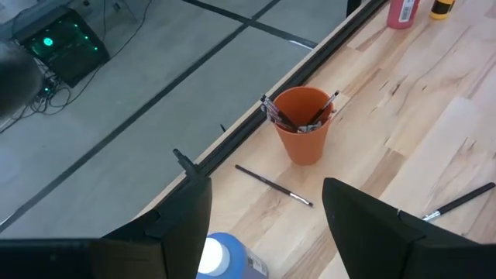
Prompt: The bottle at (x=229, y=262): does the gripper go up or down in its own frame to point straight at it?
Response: In the gripper's frame, pointing straight at the bottle at (x=229, y=262) requires the gripper to move down.

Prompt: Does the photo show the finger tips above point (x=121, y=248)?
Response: Yes.

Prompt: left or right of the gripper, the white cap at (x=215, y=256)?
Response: Going by the photo, left.

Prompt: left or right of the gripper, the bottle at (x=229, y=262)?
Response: Going by the photo, left.

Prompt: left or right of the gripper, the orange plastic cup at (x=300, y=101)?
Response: Going by the photo, right.

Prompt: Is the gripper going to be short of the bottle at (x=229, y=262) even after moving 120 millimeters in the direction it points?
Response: no

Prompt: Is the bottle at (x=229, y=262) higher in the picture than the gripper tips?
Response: No.

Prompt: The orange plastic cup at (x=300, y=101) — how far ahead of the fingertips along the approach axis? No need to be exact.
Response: Around 26 centimeters to go.

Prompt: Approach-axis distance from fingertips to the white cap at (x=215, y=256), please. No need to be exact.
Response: The white cap at (x=215, y=256): 6 centimeters.

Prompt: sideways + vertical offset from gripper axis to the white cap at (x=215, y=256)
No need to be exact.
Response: Shift 4 centimeters to the left and 10 centimeters down.

